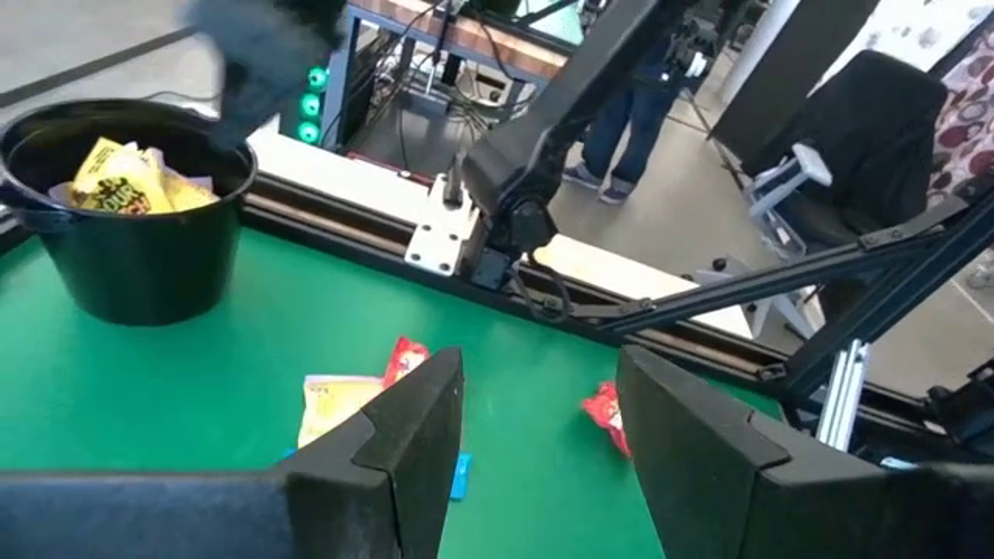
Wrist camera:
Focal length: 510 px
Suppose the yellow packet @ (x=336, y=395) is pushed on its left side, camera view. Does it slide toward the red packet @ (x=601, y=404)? Yes
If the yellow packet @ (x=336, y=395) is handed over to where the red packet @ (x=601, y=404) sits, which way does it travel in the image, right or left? Right
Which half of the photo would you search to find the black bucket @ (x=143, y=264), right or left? Left
